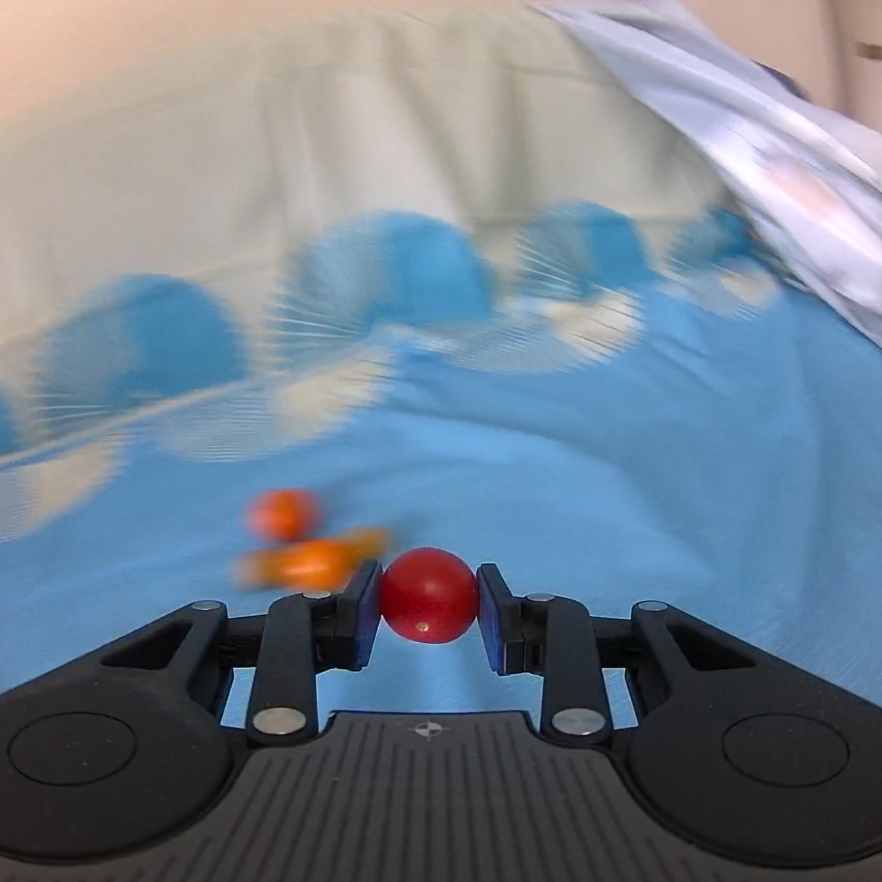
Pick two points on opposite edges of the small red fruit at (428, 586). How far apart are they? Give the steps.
Physical size ≈ 2.5 cm
Opposite edges: (428, 547), (428, 644)
Size in pixels = 644 - 547 = 97 px
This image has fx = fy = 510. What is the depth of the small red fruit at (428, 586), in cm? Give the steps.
Distance from the camera = focal length × physical size / size in pixels = 510 × 2.5 / 97 = 13.1 cm
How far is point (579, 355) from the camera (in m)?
0.47
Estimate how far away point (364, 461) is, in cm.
37.8
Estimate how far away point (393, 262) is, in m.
0.52
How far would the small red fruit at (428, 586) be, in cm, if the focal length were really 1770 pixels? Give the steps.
Distance from the camera = focal length × physical size / size in pixels = 1770 × 2.5 / 97 = 45.6 cm
